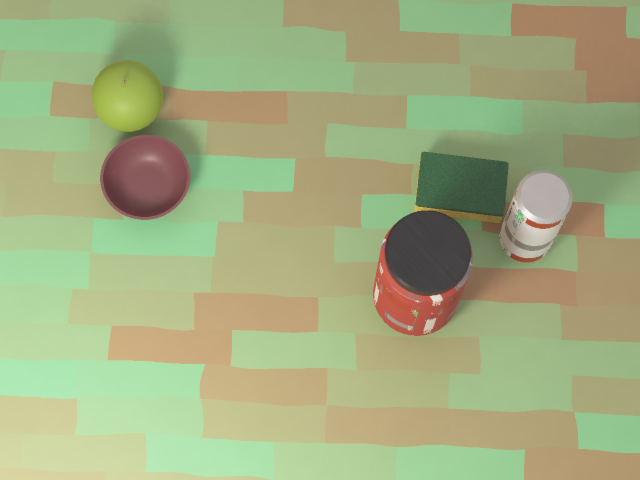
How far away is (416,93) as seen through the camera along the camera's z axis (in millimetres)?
1703

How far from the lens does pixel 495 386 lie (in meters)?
1.61

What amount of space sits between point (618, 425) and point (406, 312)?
0.24 meters

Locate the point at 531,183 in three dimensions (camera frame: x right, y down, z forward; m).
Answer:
(0.198, -0.053, 1.533)

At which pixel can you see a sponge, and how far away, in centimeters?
(462, 186), 164.3 centimeters

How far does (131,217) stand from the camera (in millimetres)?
1625

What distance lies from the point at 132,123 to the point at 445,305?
37.0 cm

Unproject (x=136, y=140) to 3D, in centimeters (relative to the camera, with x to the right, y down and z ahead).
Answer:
(-18.5, -10.0, 165.3)

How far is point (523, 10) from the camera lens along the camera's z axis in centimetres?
173.4

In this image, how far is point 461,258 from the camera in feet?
4.88

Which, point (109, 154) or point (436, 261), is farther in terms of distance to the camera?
point (109, 154)

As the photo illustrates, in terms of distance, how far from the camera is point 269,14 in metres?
1.73

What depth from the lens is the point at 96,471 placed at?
157.7 centimetres

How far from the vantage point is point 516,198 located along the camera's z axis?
1.53 meters

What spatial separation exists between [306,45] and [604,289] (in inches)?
15.71

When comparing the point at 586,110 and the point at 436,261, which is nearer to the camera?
the point at 436,261

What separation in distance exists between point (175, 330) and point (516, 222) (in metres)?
0.35

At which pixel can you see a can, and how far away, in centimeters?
[535, 216], 152.3 centimeters
